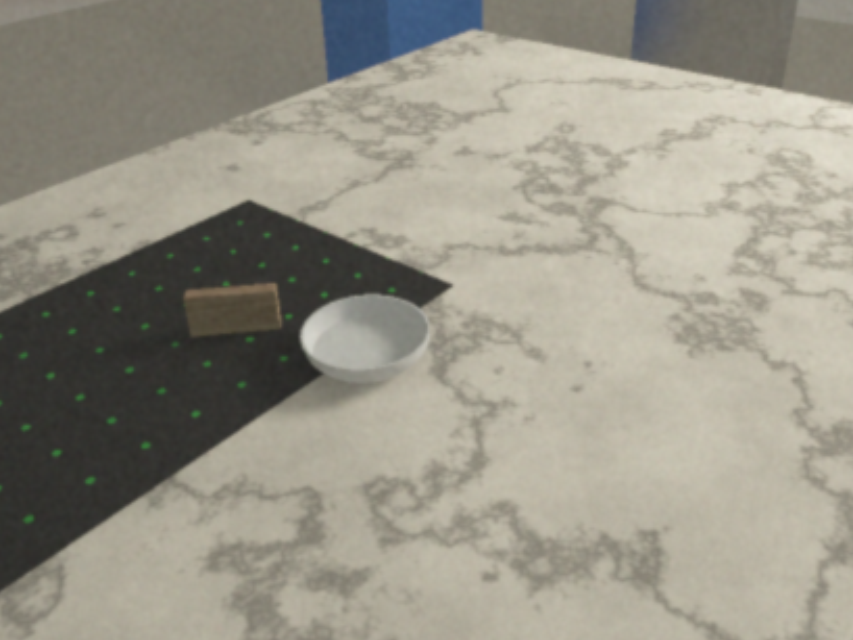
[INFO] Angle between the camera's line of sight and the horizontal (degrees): 34
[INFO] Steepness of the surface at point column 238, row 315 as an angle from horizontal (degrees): 90
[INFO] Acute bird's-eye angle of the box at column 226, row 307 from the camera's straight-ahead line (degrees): 85
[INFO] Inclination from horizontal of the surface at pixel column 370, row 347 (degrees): 0
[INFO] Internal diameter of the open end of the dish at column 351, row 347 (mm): 72
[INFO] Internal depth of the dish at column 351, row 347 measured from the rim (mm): 12
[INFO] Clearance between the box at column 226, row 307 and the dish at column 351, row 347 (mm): 23
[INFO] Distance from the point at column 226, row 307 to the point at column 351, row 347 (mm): 80
